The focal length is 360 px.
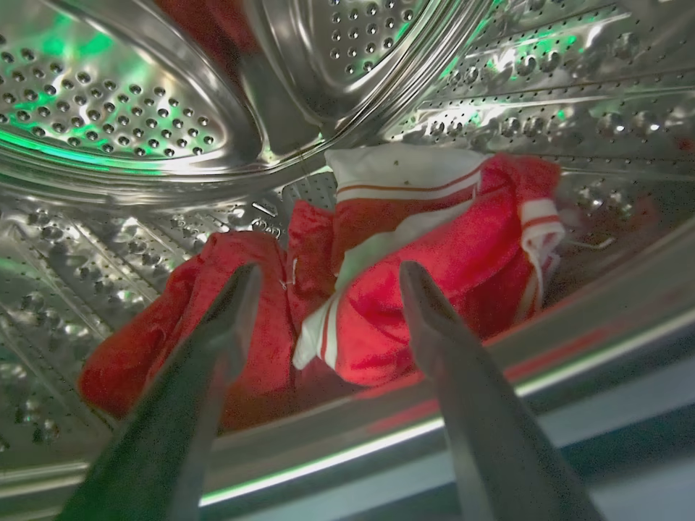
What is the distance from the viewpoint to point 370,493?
136mm

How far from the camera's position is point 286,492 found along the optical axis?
0.446ft

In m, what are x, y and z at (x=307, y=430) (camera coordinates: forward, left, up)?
(0.148, 0.017, -0.070)

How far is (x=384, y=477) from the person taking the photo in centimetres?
13.7

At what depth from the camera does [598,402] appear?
11.9 cm

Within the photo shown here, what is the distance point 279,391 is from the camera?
0.18 metres

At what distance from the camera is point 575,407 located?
12.1cm

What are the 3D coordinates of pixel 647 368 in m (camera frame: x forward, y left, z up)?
(0.113, -0.094, -0.034)

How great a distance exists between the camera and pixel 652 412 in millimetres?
111

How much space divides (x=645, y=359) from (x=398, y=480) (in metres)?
0.09

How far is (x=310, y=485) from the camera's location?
137mm

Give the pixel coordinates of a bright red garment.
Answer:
(180, 325)
